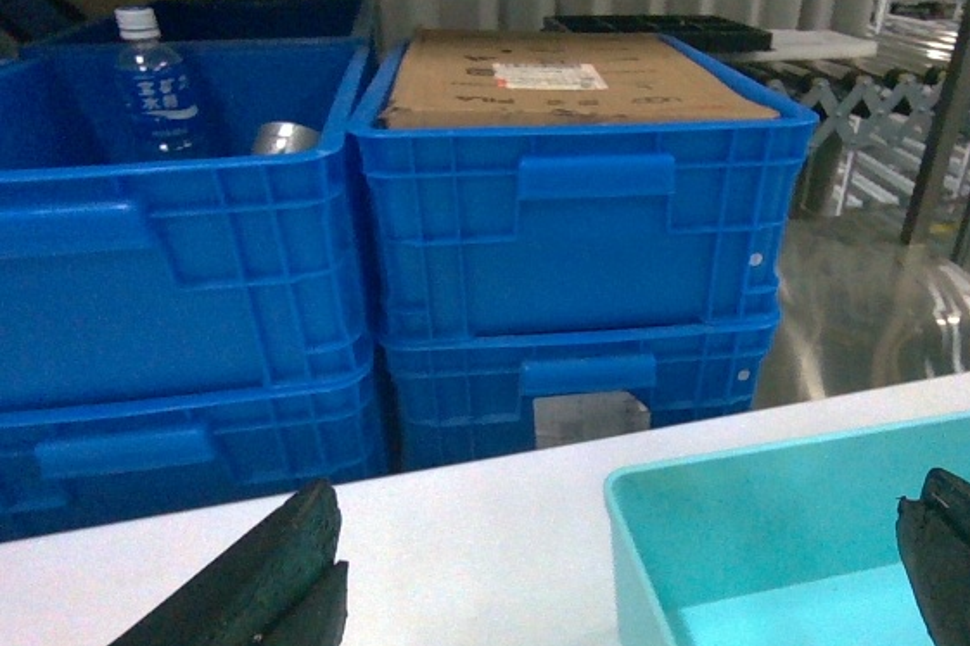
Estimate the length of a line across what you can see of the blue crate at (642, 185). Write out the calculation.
Actual size: about 30.0 cm
Edges: (372, 197), (795, 179)
Size in pixels = sqrt((795 - 372)^2 + (197 - 179)^2) = 423 px
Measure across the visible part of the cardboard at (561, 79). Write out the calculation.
Actual size: about 28.7 cm
Edges: (398, 79), (716, 79)
Size in pixels = 716 - 398 = 318 px
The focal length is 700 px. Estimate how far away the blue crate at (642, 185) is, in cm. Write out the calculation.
Depth = focal length * actual size / size in pixels = 700 * 30.0 / 423 = 49.6 cm
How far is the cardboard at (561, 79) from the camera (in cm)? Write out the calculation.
Depth = focal length * actual size / size in pixels = 700 * 28.7 / 318 = 63.2 cm
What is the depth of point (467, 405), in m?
0.556
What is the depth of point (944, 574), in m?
0.092
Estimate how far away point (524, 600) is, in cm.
39.1
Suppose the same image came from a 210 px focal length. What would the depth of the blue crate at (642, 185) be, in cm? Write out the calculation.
Depth = focal length * actual size / size in pixels = 210 * 30.0 / 423 = 14.9 cm
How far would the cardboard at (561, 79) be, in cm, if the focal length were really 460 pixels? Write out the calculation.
Depth = focal length * actual size / size in pixels = 460 * 28.7 / 318 = 41.5 cm
